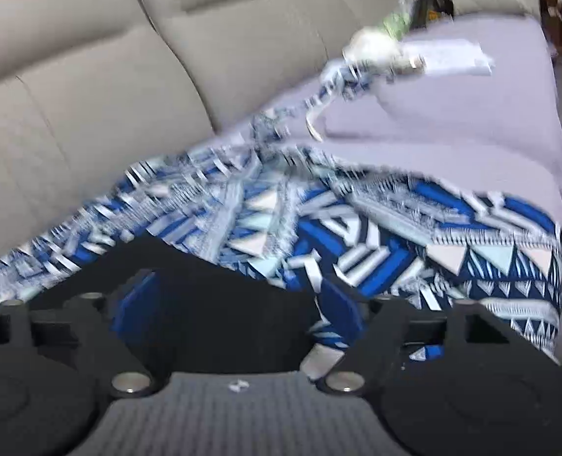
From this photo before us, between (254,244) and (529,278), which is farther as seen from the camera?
(254,244)

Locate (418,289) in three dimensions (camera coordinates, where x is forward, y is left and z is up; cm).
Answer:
(21.2, -8.4, -3.8)

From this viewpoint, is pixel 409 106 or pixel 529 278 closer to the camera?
pixel 529 278

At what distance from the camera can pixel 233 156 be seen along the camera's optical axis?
47.3 centimetres

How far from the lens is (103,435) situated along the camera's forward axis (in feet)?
0.142

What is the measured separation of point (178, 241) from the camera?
305 mm

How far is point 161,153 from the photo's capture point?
1.801 feet

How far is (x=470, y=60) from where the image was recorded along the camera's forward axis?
22.47 inches

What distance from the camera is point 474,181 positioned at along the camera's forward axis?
0.308 m

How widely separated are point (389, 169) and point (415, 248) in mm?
95

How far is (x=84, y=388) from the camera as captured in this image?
2.06 inches

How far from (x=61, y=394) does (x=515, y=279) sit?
23.9 cm

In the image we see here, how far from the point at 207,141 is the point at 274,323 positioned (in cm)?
48.1

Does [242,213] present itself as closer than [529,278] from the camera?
No

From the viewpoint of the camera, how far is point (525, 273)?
20.2cm

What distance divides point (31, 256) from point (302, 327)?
344 millimetres

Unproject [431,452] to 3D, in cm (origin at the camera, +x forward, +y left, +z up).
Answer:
(4.4, -2.3, -3.3)
